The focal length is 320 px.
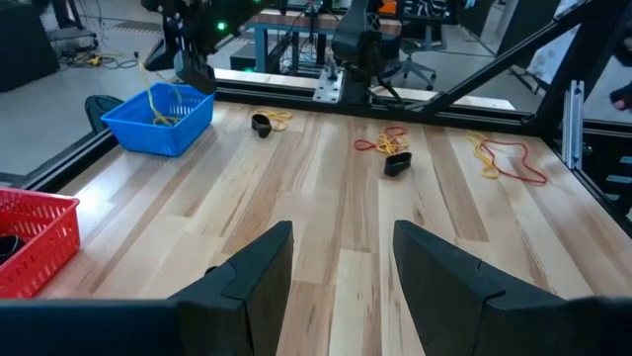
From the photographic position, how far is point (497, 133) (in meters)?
0.60

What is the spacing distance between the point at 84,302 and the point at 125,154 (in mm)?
517

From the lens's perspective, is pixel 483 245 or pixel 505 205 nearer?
pixel 483 245

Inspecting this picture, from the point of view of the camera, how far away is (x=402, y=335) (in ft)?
0.92

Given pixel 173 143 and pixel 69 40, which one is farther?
pixel 69 40

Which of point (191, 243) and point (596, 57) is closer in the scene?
point (191, 243)

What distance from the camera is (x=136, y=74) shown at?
10.088ft

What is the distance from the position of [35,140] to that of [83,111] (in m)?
0.46

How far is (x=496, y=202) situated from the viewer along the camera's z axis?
1.439 ft

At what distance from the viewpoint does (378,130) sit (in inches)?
23.20

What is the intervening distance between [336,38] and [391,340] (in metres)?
0.48

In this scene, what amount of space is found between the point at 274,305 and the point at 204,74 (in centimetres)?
37.4

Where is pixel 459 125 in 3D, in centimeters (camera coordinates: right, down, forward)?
(27.1, -10.7, 61.1)

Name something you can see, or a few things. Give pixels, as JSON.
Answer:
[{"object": "blue basket", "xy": [158, 125]}]

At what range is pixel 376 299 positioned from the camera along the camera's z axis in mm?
307

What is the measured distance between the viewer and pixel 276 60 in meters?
2.04

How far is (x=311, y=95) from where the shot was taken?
0.67m

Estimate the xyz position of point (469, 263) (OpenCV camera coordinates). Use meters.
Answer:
(0.035, 0.019, 0.073)
